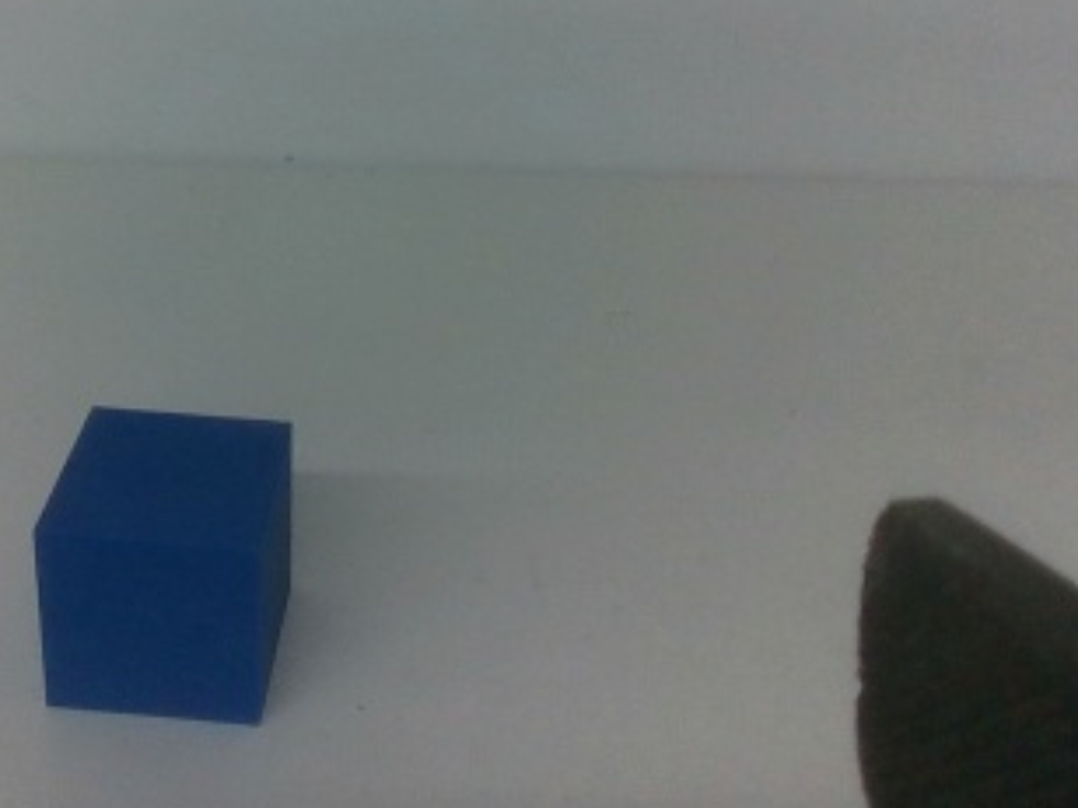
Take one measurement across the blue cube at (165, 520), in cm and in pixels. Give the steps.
Physical size ≈ 6.8 cm
Edge pixels: (150, 711), (174, 415)
Apparent size = √((174 − 150)² + (711 − 415)²) = 297 px
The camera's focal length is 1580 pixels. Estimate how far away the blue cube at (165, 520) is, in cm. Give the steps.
Distance from the camera = focal length × physical size / apparent size = 1580 × 6.8 / 297 = 36.2 cm
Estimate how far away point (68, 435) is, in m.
0.47
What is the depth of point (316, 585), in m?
0.41
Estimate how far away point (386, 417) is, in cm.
47.9
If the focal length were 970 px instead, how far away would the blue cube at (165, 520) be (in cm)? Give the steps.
Distance from the camera = focal length × physical size / apparent size = 970 × 6.8 / 297 = 22.2 cm
